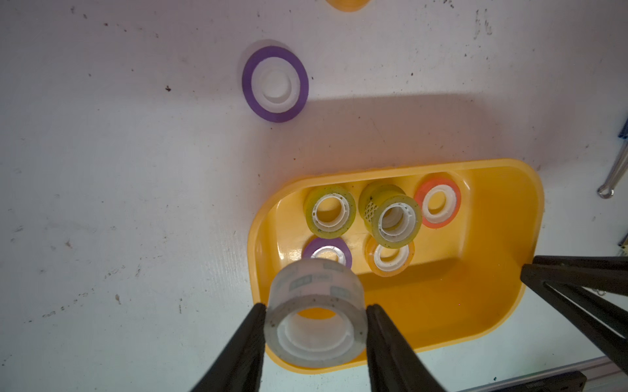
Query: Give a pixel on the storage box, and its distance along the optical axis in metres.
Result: (441, 298), 0.24 meters
